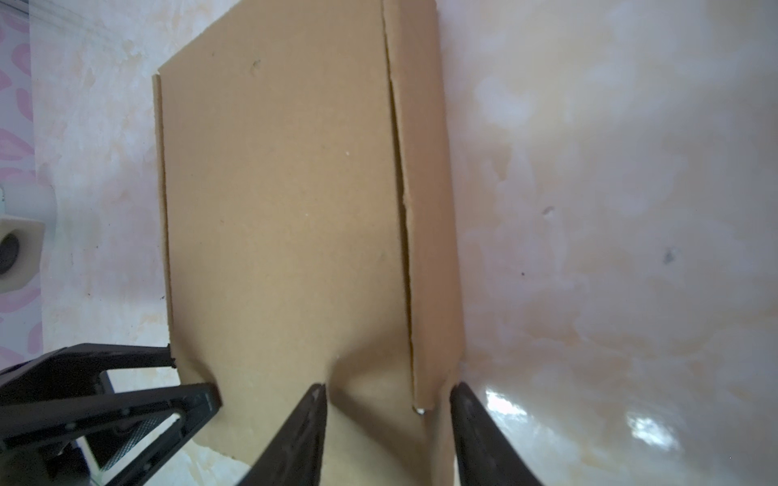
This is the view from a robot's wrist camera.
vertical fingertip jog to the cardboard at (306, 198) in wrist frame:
up 5.6 cm
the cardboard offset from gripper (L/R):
left 2.9 cm
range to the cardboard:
10.2 cm
